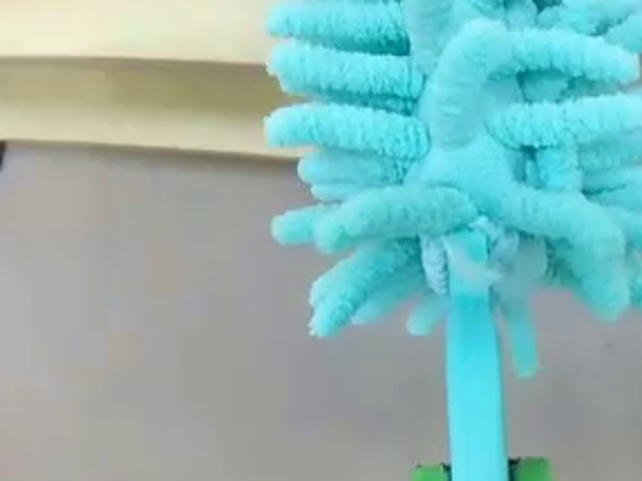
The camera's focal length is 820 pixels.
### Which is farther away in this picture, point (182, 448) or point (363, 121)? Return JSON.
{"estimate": "point (182, 448)"}

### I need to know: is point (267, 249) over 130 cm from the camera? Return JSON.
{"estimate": false}

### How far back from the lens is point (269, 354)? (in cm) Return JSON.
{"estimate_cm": 60.2}

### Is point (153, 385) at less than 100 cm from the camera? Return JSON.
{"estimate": true}

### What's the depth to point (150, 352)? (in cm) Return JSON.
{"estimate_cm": 63.2}

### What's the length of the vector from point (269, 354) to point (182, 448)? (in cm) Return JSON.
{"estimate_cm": 10.7}

